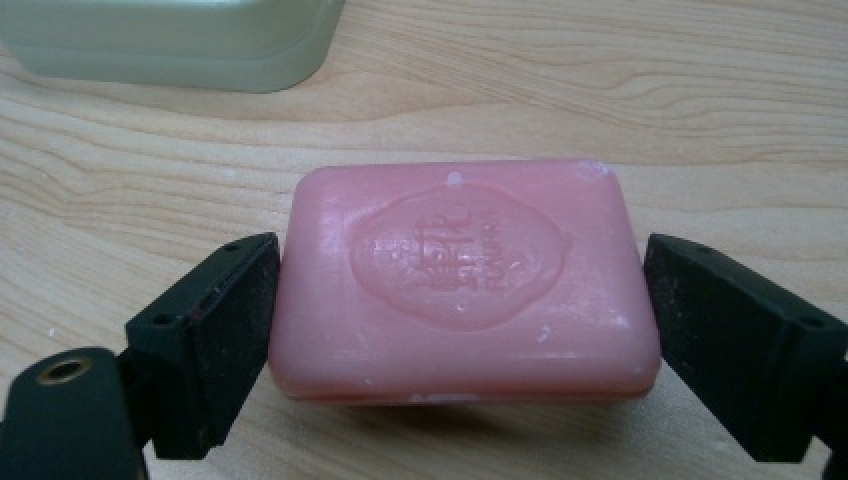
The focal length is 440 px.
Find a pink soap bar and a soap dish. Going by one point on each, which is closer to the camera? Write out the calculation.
Pink soap bar: at (463, 295), depth ≈ 7.7 cm
Soap dish: at (245, 45), depth ≈ 13.9 cm
Compare the depths: 7.7 < 13.9
Closer: pink soap bar
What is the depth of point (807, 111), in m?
0.140
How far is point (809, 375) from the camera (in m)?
0.061
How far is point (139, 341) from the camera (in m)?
0.061
